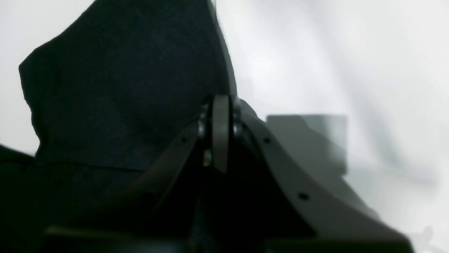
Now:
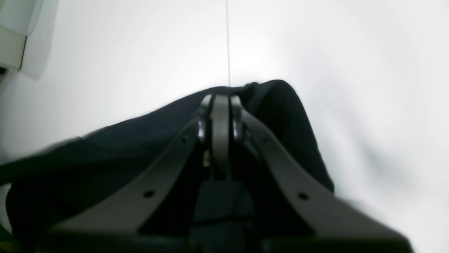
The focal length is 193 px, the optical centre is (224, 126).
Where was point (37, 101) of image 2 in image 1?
out of view
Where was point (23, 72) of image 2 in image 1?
out of view
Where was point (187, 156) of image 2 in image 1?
on the gripper
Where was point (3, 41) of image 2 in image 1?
out of view
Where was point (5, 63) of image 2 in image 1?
out of view
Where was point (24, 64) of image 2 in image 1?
out of view
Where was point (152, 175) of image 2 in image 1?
on the gripper
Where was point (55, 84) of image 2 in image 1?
out of view
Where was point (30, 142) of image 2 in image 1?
out of view
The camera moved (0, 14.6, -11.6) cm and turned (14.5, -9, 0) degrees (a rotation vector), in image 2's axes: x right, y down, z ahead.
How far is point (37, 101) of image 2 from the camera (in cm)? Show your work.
Match in image 1: out of view, so can't triangulate
Estimated depth: about 45.1 cm
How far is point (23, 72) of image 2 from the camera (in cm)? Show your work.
Match in image 1: out of view, so can't triangulate
Estimated depth: about 49.7 cm
